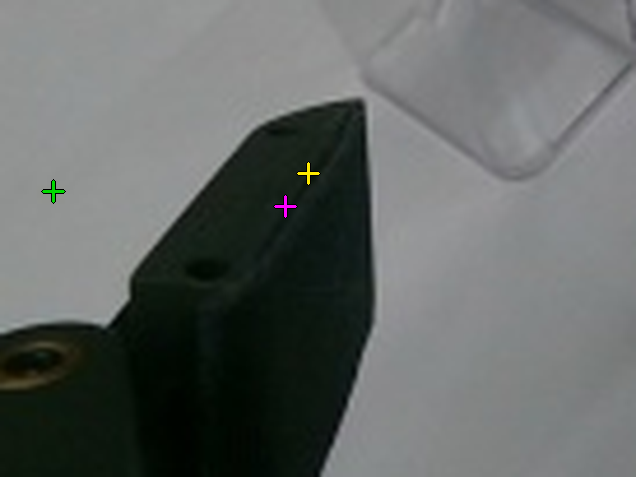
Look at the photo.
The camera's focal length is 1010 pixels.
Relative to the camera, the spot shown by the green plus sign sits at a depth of 27.5 centimetres.
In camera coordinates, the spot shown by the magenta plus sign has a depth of 8.8 centimetres.
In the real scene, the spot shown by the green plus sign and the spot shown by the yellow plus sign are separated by 19.3 centimetres, point to point.
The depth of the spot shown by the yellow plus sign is 9.3 centimetres.
